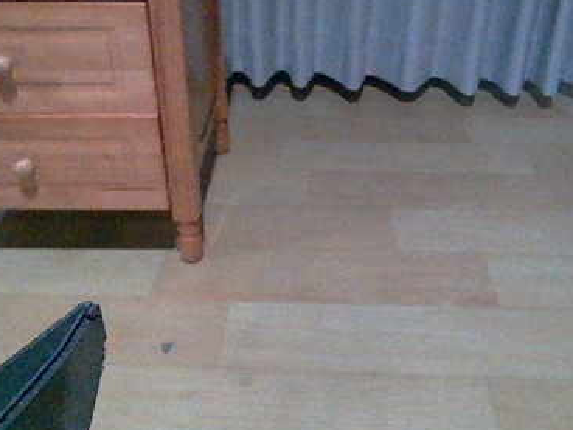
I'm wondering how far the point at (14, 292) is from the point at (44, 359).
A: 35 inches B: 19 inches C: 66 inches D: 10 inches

A: 35 inches

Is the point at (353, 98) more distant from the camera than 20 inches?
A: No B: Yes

B: Yes

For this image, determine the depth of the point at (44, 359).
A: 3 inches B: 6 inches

A: 3 inches

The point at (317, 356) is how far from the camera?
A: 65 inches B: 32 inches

B: 32 inches

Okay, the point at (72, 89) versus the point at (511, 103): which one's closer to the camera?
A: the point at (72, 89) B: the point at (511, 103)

A: the point at (72, 89)

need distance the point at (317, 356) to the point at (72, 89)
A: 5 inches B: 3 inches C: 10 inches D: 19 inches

D: 19 inches

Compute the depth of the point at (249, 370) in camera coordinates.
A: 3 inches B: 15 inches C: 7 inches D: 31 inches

D: 31 inches

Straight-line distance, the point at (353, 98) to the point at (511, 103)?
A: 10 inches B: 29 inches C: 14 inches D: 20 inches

C: 14 inches

